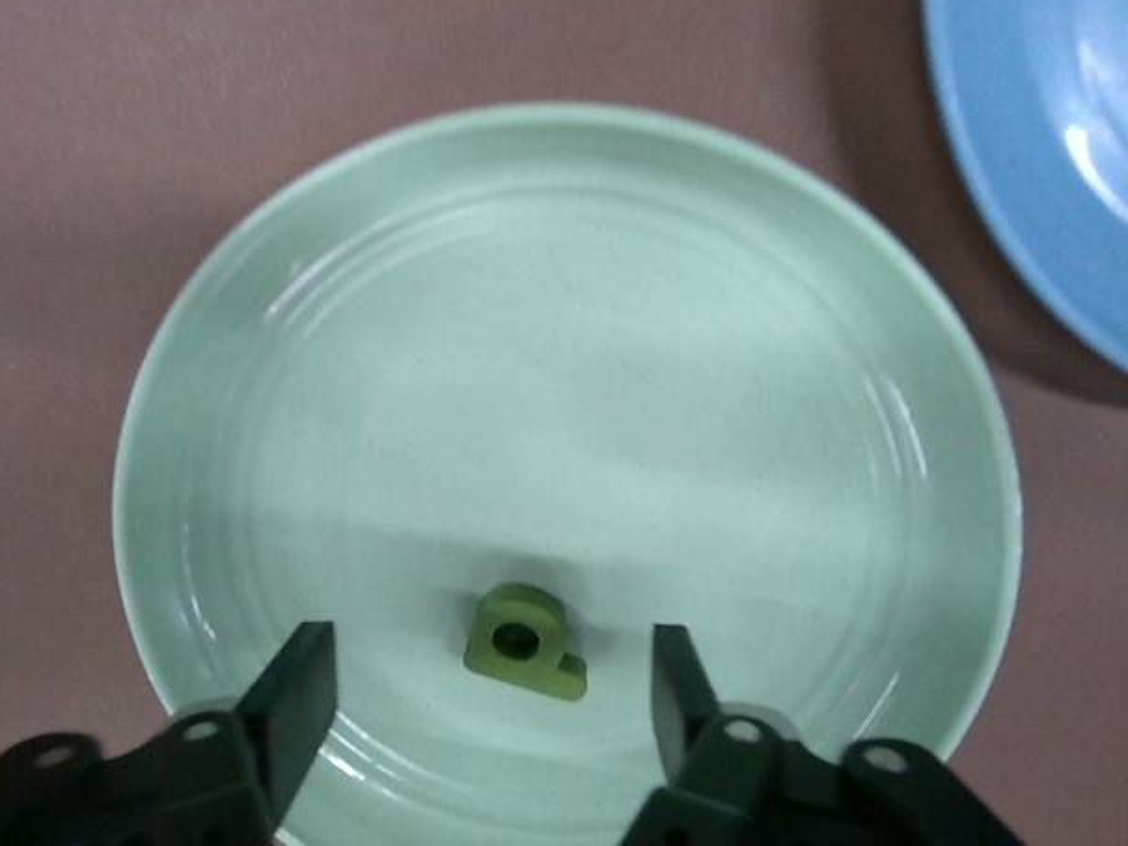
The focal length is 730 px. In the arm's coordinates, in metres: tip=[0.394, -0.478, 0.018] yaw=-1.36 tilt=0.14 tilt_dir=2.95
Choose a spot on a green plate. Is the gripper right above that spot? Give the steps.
Green plate: at (588, 353)
Spot straight below the gripper: (499, 644)
Error right in the picture ≈ 0.022 m
Error up in the picture ≈ 0.071 m
Picture right, in the arm's axes = (cos(yaw), sin(yaw)) = (cos(-1.36), sin(-1.36)) = (0.209, -0.978)
Picture up, in the arm's axes = (-sin(yaw), cos(yaw)) = (0.978, 0.209)
Move = error right · picture right + error up · picture up = 0.022 · (0.209, -0.978) + 0.071 · (0.978, 0.209) = (0.074, -0.007) m
Goal = tip + move = (0.394, -0.478) + (0.074, -0.007) = (0.468, -0.485) m
Length of the move = √(0.074² + (-0.007)²) = 0.074 m
Lined up (within 0.02 m)? 0.074 ≥ 0.02, so no
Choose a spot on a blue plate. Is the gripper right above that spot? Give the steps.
Blue plate: at (1026, 27)
Spot straight below the gripper: (499, 644)
Error right in the picture ≈ 0.106 m
Error up in the picture ≈ 0.135 m
Picture right, in the arm's axes = (cos(yaw), sin(yaw)) = (cos(-1.36), sin(-1.36)) = (0.209, -0.978)
Picture up, in the arm's axes = (-sin(yaw), cos(yaw)) = (0.978, 0.209)
Move = error right · picture right + error up · picture up = 0.106 · (0.209, -0.978) + 0.135 · (0.978, 0.209) = (0.154, -0.075) m
Goal = tip + move = (0.394, -0.478) + (0.154, -0.075) = (0.548, -0.553) m
Length of the move = √(0.154² + (-0.075)²) = 0.171 m
Lined up (within 0.02 m)? 0.171 ≥ 0.02, so no
